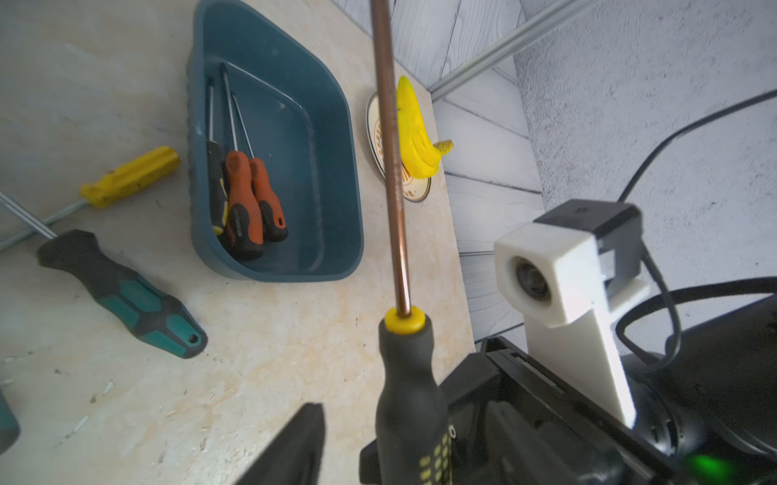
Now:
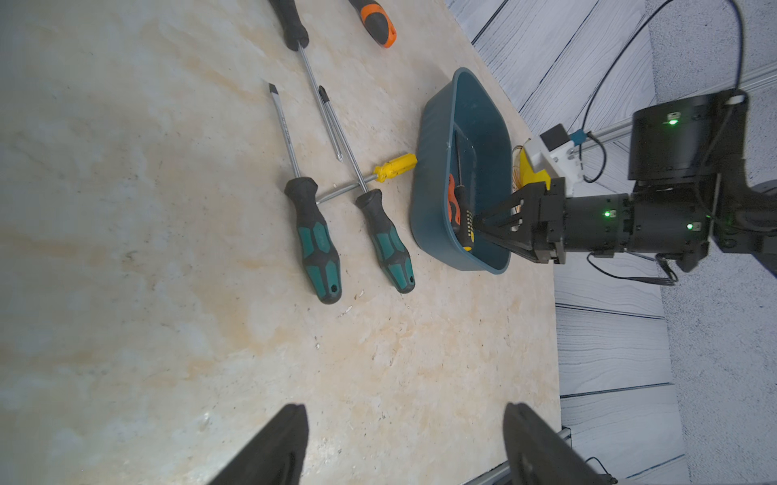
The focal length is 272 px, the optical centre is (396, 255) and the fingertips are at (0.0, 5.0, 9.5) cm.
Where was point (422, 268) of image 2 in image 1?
[240, 298]
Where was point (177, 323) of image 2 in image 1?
out of view
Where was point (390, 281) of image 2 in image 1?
[162, 350]
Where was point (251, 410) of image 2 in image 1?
out of view
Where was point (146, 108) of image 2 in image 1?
out of view
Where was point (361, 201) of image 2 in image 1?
[49, 258]
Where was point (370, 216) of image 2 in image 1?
[78, 274]
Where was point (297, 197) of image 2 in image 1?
out of view
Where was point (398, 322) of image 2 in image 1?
[206, 388]
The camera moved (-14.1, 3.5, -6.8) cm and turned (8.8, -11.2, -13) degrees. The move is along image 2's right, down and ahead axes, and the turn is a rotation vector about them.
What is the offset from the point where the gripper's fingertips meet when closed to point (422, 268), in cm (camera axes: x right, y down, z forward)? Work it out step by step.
Match in image 1: (240, 298)
Lens distortion: small
Without the rotation = (240, 298) rotated by (-8.8, 11.2, 13) degrees = (291, 307)
Parallax in x = 291 - 422 = -131 px
Pixels from centre = 291 - 396 = -105 px
Depth = (focal length * move right - pixels from centre * move ahead) / parallax = (272 * (-14.1) - (-105) * (-6.8)) / (-131) = (-3835.2 - 714) / (-131) = -4549.2 / (-131) = 34.7 cm
Right of the camera = (x - centre x) * depth / focal length = (422 - 396) * 34.7 / 272 = 3.3 cm
Down from the camera = (y - centre y) * depth / focal length = (268 - 255) * 34.7 / 272 = 1.7 cm
Offset = (right, down, depth) - fingertips = (3.3, 1.7, 34.7) - (0.0, 5.0, 9.5) = (3.3, -3.3, 25.2) cm
Is that point where the fingertips would close? no
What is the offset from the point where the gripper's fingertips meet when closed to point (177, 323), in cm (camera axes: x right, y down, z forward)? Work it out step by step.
Match in image 1: out of view, so can't triangulate
Estimated depth ~ 17.1 cm
Right of the camera ~ -13.8 cm
Down from the camera ~ 4.0 cm
Offset = (right, down, depth) - fingertips = (-13.8, 4.0, 17.1) - (0.0, 5.0, 9.5) = (-13.8, -1.0, 7.6) cm
Is that point where the fingertips would close? no
